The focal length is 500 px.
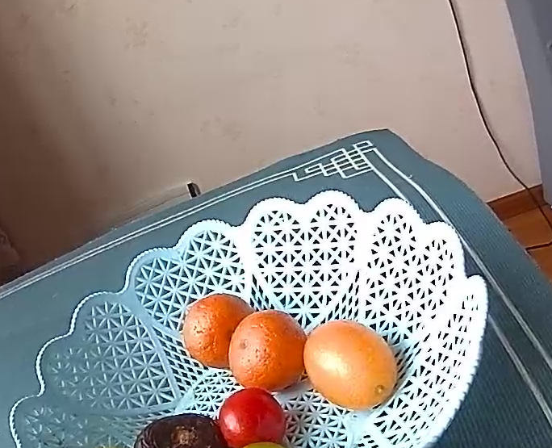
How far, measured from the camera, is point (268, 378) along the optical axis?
21.1 cm

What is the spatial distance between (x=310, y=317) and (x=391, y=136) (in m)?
0.285

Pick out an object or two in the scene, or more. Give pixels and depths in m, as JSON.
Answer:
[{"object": "light blue lattice basket", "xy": [332, 237], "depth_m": 0.271}]

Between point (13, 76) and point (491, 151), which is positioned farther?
point (491, 151)

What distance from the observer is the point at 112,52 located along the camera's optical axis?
4.230 feet

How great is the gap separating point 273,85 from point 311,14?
23.9cm

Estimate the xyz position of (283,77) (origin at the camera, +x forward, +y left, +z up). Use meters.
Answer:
(1.388, -0.025, 0.426)

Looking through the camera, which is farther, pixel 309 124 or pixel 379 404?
pixel 309 124

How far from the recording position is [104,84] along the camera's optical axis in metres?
1.319

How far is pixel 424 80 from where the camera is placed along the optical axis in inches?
56.44

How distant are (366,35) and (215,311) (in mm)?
1309

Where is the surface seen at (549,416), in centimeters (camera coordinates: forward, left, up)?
(17.2, -11.5, -7.2)

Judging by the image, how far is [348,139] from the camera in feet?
1.711

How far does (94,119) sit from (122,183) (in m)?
0.213

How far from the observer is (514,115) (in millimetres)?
1505

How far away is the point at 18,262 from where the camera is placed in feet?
4.545

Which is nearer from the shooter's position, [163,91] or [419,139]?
[163,91]

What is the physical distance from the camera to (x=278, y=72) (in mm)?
1381
